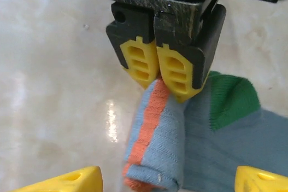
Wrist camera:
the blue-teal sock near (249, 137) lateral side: right
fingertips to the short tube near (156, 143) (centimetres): 3.5
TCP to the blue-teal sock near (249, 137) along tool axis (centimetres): 8.0
